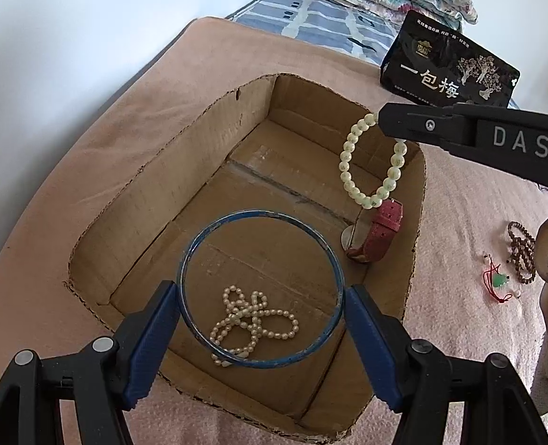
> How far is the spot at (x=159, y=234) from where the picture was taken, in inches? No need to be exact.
Roughly 8 inches.
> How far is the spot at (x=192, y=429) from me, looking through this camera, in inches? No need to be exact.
6 inches, roughly.
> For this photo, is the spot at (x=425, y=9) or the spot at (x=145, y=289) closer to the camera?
That's the spot at (x=145, y=289).
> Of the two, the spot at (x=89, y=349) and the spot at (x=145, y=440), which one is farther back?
The farther one is the spot at (x=145, y=440).
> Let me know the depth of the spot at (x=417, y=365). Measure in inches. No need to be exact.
I'd say 3 inches.
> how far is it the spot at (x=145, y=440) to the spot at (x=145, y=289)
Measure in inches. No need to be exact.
Roughly 4 inches in a straight line.
